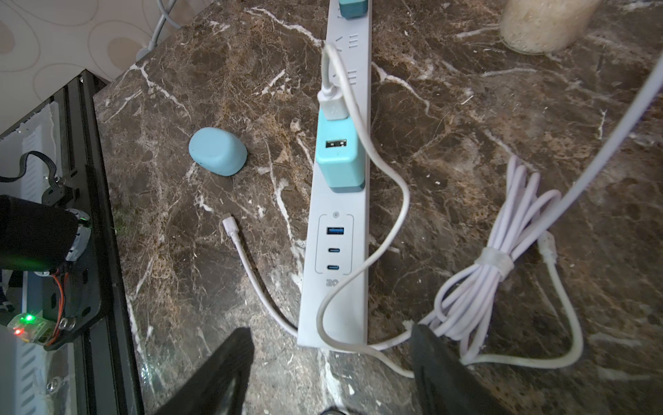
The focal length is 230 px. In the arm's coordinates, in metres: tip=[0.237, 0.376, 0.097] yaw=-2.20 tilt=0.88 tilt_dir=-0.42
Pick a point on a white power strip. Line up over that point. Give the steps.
White power strip: pixel (337, 209)
Where the gripper would land: (352, 328)
Gap right in the picture ≈ -0.009 m
Gap up in the picture ≈ 0.074 m
Picture right, in the arm's axes = (cos(yaw), sin(yaw)) = (cos(-2.20), sin(-2.20)) = (-0.589, -0.808)
Picture up, in the arm's axes = (-sin(yaw), cos(yaw)) = (0.808, -0.589)
Move = gap right × picture right + gap up × picture up = -0.009 × (-0.589, -0.808) + 0.074 × (0.808, -0.589) = (0.065, -0.036) m
Target = tip + move = (0.237, 0.376) + (0.065, -0.036) = (0.302, 0.340) m
Length of the move = √(0.065² + (-0.036)²) = 0.074 m
Lined up before the move (within 0.02 m)? 0.074 ≥ 0.02, so no
